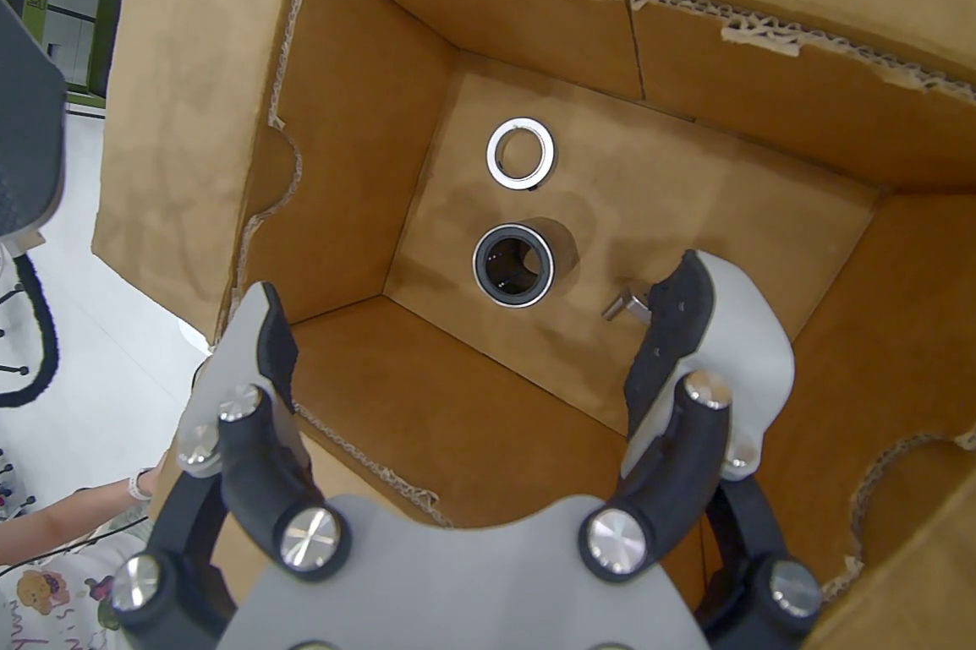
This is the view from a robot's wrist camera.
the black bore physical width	49 millimeters
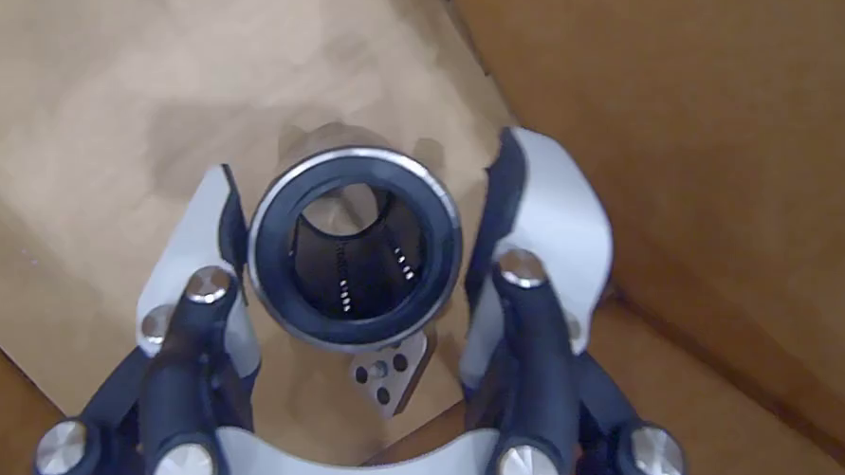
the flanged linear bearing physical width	49 millimeters
